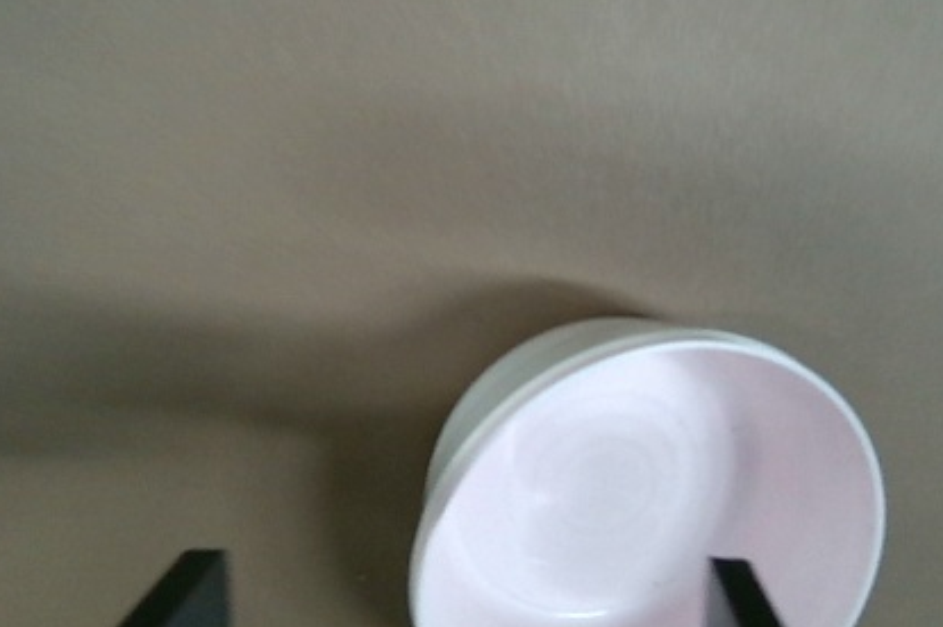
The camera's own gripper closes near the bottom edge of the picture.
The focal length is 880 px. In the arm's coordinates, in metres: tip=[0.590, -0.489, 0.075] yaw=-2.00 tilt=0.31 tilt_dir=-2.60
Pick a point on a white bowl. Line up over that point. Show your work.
White bowl: pixel (471, 421)
Spot straight below the gripper: (424, 486)
Offset right in the image ≈ 0.010 m
Offset up in the image ≈ 0.019 m
Image right, in the arm's axes = (cos(yaw), sin(yaw)) = (cos(-2.00), sin(-2.00)) = (-0.416, -0.909)
Image up, in the arm's axes = (-sin(yaw), cos(yaw)) = (0.909, -0.416)
Move = offset right * image right + offset up * image up = 0.010 * (-0.416, -0.909) + 0.019 * (0.909, -0.416) = (0.013, -0.017) m
Target = tip + move = (0.590, -0.489) + (0.013, -0.017) = (0.603, -0.506) m
Length of the move = sqrt(0.013^2 + (-0.017)^2) = 0.021 m
Lined up to begin with (within 0.02 m)? 0.021 >= 0.02, so no
